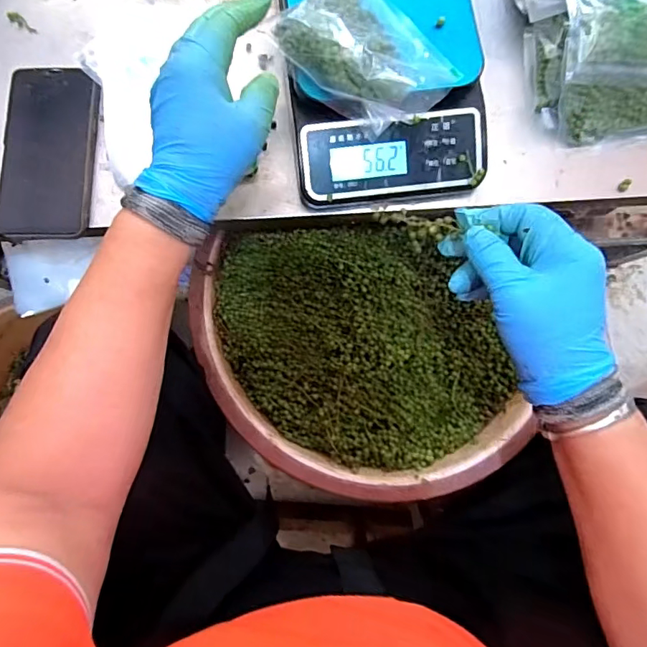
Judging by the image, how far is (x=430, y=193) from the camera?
0.403 meters

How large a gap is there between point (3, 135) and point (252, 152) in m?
0.258

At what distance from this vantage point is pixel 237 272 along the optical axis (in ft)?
1.569

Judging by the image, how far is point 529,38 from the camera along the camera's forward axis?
42.4 cm

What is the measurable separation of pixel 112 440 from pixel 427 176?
304 millimetres

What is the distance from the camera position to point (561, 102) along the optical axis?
394 millimetres

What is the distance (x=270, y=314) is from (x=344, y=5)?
0.267 m

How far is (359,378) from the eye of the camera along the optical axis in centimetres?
47.5

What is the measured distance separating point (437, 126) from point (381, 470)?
315mm

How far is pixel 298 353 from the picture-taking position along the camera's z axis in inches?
18.55

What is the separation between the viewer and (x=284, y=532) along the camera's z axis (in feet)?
2.542

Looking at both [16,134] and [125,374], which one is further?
[16,134]

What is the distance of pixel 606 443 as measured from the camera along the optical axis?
29.6cm

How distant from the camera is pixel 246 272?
0.479 metres

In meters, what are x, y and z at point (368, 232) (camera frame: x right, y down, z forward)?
(0.041, -0.092, 0.481)

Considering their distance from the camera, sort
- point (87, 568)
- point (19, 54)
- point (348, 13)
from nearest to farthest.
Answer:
point (87, 568), point (348, 13), point (19, 54)

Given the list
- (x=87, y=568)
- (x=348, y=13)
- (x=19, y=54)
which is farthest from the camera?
(x=19, y=54)

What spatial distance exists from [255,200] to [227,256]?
0.092 meters

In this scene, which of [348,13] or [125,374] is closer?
[125,374]

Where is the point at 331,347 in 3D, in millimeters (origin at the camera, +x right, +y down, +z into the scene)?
(4, 22, 474)

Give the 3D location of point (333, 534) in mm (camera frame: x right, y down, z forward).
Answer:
(8, 328, 788)

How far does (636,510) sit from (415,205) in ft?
0.820

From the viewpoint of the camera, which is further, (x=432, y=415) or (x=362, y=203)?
(x=432, y=415)
